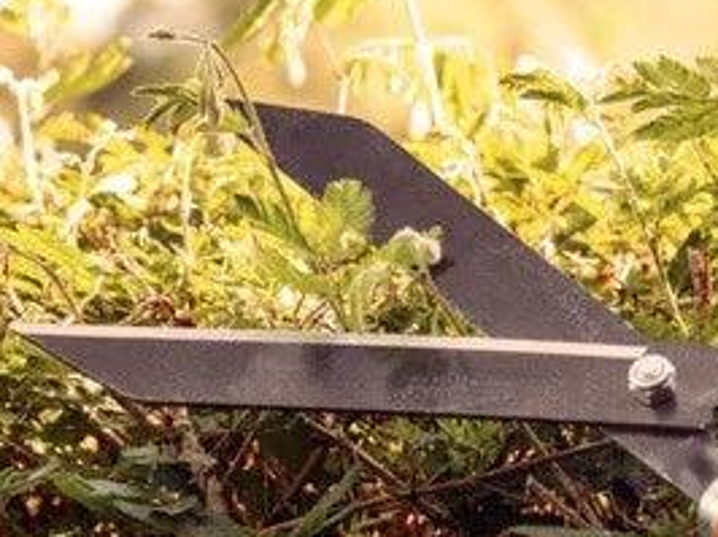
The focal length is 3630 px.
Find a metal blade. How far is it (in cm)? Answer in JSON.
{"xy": [365, 373], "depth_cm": 121.2}
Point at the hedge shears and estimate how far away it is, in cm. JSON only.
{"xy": [676, 376], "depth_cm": 121.0}
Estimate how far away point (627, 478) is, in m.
1.30
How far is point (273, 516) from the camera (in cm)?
135.5
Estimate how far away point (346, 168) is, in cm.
132.2
